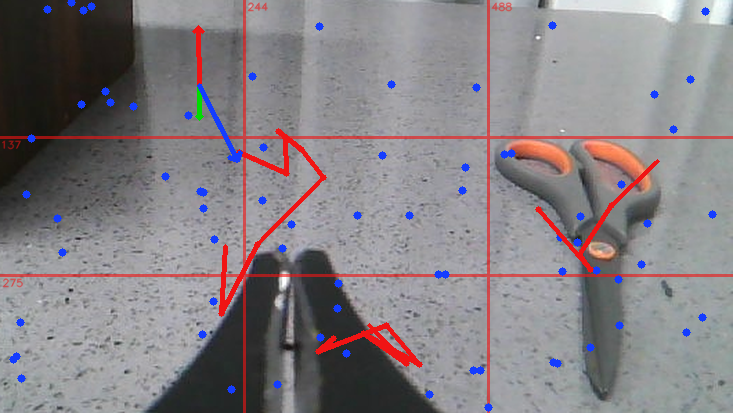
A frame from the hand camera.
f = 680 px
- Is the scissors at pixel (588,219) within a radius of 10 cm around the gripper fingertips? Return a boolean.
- false
